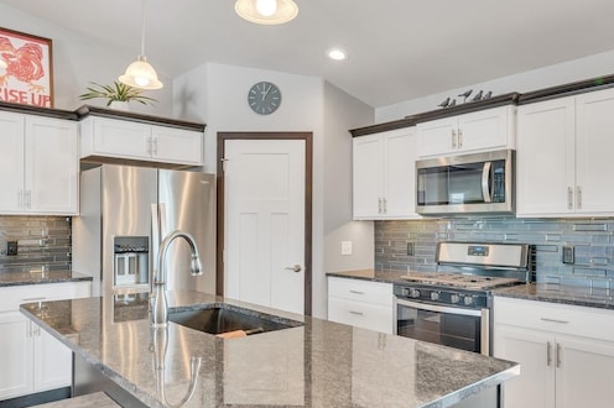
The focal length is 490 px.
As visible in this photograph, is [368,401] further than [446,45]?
No

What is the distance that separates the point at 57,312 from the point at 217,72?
8.70 feet

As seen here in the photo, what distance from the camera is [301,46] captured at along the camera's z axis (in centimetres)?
376

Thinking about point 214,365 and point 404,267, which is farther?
point 404,267

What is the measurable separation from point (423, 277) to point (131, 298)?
2175 millimetres

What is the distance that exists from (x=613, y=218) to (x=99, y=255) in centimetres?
353

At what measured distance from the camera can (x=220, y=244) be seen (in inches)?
164

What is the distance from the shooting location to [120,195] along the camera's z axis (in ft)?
12.1

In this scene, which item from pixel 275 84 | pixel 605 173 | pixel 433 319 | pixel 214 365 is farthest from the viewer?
pixel 275 84

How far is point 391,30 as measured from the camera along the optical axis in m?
3.34

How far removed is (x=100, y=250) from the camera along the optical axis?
3625mm

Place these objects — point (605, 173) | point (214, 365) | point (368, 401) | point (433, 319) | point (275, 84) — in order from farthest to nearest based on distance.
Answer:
point (275, 84)
point (433, 319)
point (605, 173)
point (214, 365)
point (368, 401)

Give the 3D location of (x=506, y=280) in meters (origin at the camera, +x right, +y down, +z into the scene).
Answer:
(1.43, 0.55, 3.44)

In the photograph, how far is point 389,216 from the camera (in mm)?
4120

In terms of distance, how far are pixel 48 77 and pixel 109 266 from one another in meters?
1.71

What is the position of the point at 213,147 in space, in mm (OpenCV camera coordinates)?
(-808, -486, 4252)

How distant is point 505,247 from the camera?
139 inches

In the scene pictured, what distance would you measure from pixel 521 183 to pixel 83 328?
2747 millimetres

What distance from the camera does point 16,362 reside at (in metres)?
3.44

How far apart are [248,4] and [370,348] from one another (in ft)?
4.41

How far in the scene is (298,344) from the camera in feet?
5.41

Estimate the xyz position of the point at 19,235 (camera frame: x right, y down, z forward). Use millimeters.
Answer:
(-2327, 258, 3983)
